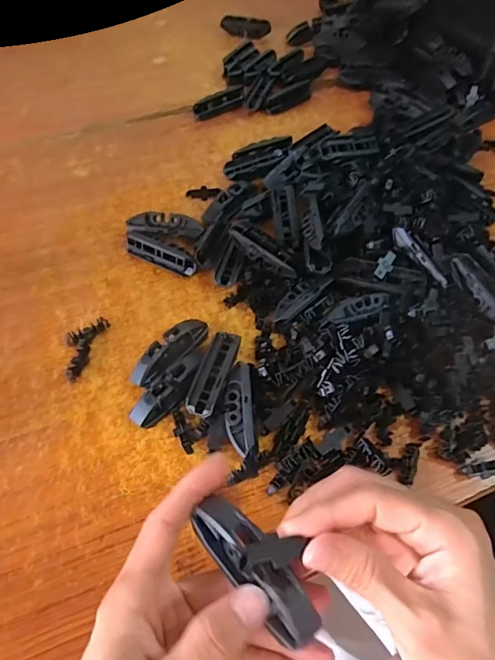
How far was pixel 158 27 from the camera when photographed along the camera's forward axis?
67.4 cm

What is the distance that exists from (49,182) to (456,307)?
41.4 centimetres

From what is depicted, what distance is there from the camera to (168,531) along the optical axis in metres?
0.21

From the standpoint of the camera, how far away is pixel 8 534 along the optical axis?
0.29 m

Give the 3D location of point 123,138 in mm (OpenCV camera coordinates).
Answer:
(-141, -218, 520)

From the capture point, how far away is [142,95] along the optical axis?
0.57m

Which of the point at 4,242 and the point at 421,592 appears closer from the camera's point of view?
the point at 421,592

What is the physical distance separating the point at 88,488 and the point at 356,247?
0.28 m

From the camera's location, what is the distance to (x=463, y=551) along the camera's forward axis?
0.600ft

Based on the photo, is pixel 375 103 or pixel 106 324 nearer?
pixel 106 324

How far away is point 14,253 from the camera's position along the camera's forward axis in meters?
0.42

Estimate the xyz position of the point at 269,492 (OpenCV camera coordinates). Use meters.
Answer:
(0.014, 0.109, 0.307)

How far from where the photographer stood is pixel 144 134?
1.729 feet

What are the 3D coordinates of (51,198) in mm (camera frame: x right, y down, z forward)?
(-198, -132, 461)

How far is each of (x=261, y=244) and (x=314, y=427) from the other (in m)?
0.16

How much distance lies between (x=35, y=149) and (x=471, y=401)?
502 mm

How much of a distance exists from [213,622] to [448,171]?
46.6cm

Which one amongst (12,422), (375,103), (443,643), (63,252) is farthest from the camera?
(375,103)

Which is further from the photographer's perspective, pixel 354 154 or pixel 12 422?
pixel 354 154

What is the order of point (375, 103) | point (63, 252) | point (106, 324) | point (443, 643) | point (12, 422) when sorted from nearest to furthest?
point (443, 643) → point (12, 422) → point (106, 324) → point (63, 252) → point (375, 103)

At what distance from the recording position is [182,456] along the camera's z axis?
0.32m

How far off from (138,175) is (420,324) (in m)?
0.33

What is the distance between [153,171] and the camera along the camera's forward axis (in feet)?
1.62
